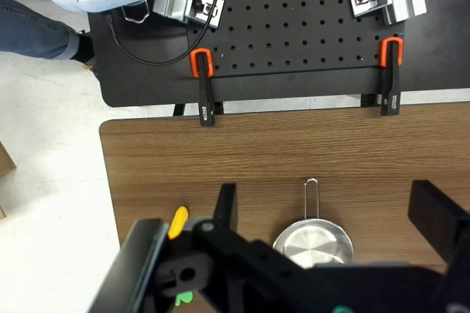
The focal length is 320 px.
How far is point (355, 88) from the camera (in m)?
0.472
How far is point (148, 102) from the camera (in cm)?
48.7
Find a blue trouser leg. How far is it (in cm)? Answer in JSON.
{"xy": [28, 35], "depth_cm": 75.3}
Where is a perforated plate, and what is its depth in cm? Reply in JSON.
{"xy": [284, 36], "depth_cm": 44.7}
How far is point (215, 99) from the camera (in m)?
0.480
